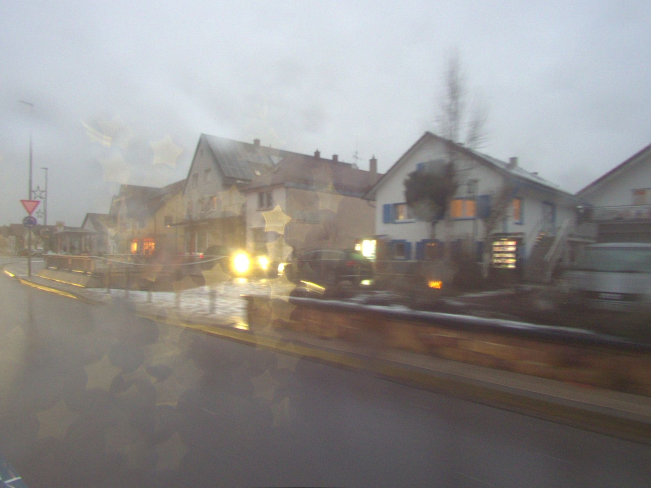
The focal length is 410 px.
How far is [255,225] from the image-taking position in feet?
110

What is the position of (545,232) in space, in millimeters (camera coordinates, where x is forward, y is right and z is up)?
(23811, 12456, 664)

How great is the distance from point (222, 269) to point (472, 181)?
44.2ft

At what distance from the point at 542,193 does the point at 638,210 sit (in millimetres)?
9204

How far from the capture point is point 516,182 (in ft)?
65.0

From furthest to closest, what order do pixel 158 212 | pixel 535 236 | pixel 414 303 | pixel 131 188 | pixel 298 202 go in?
pixel 131 188 > pixel 158 212 > pixel 298 202 > pixel 535 236 > pixel 414 303

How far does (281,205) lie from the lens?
102 feet

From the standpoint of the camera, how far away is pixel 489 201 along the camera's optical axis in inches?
817

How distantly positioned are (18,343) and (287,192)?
1885 centimetres

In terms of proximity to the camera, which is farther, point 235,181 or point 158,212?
point 158,212

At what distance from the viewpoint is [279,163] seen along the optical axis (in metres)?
34.3

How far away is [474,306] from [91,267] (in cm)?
1298

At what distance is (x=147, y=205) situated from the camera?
194 ft

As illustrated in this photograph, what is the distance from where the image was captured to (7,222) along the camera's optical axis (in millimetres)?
18525

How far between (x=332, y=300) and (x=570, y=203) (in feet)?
90.7

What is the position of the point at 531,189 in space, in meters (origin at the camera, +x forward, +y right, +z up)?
(23.25, 11.37, 2.94)

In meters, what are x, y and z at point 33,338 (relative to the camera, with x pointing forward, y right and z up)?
(19.08, -14.32, -4.52)

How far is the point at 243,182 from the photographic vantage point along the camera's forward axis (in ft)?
123

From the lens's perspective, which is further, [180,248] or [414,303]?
[180,248]

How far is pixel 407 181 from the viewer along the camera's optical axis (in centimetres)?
2172

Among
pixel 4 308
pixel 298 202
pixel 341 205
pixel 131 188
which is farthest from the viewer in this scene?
pixel 131 188

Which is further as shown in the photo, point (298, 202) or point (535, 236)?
point (298, 202)

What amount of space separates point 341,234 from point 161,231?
3195 centimetres
